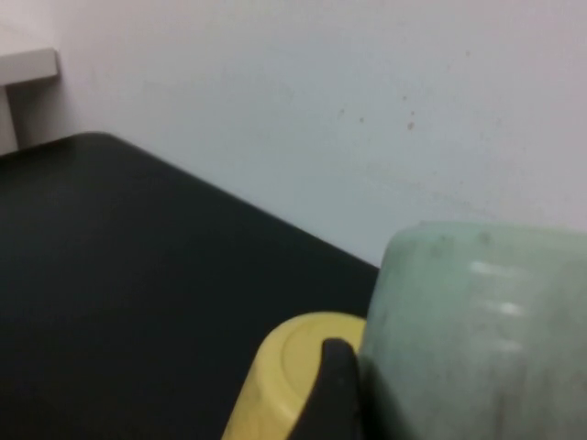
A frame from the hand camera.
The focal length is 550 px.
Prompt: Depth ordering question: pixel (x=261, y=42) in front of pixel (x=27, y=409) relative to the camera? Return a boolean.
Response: false

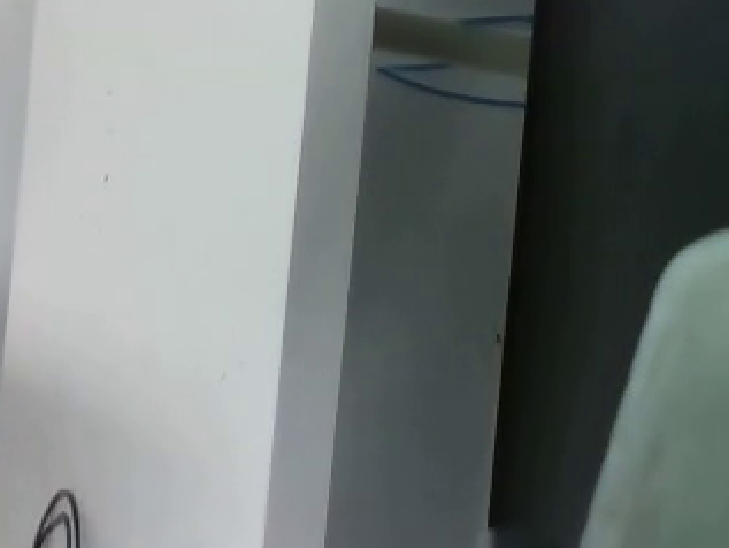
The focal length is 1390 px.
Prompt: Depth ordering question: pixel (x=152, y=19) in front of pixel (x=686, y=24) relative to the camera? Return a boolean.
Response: false

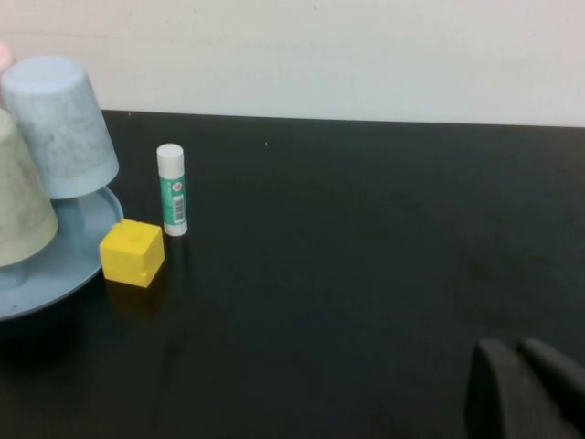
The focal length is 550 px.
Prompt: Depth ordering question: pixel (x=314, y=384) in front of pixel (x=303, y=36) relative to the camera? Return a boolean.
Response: true

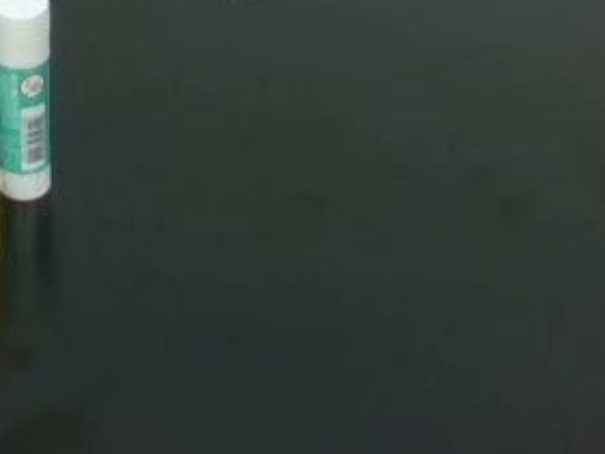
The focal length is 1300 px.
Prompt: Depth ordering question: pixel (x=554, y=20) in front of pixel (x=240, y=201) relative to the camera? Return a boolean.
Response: false

